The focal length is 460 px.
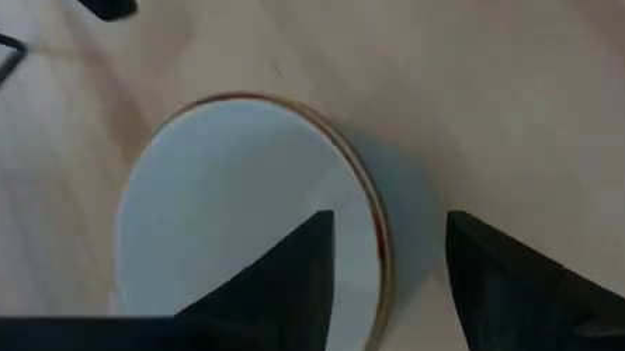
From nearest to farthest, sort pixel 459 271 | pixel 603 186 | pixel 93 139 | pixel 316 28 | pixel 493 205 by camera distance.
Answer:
pixel 459 271, pixel 603 186, pixel 493 205, pixel 316 28, pixel 93 139

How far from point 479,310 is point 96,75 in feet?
1.066

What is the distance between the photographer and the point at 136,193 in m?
0.151

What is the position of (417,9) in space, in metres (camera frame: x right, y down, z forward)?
(0.054, -0.085, 0.224)

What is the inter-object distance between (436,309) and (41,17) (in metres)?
0.358

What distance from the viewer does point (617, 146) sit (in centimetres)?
18.2

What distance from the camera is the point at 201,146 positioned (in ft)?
0.476

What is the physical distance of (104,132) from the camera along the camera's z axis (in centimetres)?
32.8

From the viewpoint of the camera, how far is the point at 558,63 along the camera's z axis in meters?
0.193

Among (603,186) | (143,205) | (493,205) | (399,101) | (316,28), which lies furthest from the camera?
(316,28)

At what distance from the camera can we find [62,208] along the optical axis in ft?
1.139

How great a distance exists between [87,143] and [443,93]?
0.253 m

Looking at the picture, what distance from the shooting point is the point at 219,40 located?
28.3 centimetres

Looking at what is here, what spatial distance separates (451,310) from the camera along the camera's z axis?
0.704 ft

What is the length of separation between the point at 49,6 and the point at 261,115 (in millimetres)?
313

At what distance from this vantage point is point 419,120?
0.733 ft

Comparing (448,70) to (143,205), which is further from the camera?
(448,70)

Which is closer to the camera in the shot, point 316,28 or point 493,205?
point 493,205

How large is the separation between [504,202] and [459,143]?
0.035 meters

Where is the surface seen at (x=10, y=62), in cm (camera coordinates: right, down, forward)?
(-23.8, -9.0, 37.9)

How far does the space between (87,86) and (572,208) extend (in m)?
0.321

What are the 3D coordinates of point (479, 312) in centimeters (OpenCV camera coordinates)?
(3.2, 2.6, 8.4)
